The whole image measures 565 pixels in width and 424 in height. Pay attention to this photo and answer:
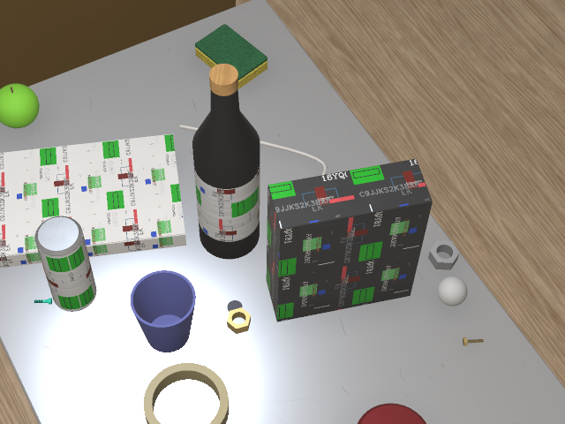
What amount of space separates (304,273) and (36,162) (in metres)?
0.406

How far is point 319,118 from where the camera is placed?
1468 millimetres

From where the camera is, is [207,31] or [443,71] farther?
[443,71]

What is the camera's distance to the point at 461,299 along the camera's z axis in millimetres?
1284

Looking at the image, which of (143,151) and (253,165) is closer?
(253,165)

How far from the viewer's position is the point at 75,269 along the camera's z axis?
3.992 ft

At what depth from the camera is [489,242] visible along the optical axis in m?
2.136

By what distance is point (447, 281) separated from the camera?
1.287 meters

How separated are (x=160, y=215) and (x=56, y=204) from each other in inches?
5.18

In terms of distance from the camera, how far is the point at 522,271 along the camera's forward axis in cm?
209.9

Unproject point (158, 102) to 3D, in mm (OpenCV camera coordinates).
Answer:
(-171, -151, 1479)

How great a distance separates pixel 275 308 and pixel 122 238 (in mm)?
212

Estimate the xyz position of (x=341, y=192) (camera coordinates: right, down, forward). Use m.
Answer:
(0.063, -0.021, 1.150)

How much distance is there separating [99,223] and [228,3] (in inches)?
21.97

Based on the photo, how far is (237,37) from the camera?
59.70 inches

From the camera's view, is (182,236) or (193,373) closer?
(193,373)

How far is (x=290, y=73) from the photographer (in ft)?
4.965
